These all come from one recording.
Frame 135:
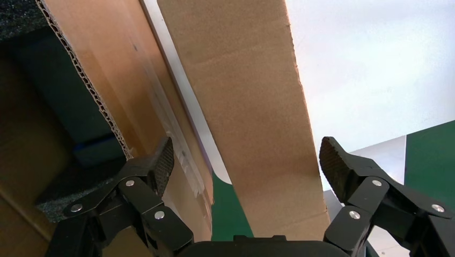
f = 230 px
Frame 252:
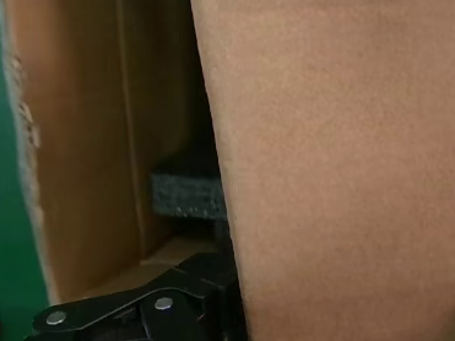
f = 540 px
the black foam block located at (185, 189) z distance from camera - 54.2 cm
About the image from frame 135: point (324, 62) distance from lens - 36.3 cm
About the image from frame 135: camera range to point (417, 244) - 9.3 cm
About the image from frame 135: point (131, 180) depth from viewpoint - 10.8 cm
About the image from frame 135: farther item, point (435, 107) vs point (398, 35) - point (435, 107)
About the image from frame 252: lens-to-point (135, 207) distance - 55.1 cm
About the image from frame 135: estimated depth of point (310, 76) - 37.2 cm
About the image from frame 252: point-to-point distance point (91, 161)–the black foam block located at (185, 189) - 9.6 cm
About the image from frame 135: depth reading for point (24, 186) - 37.0 cm
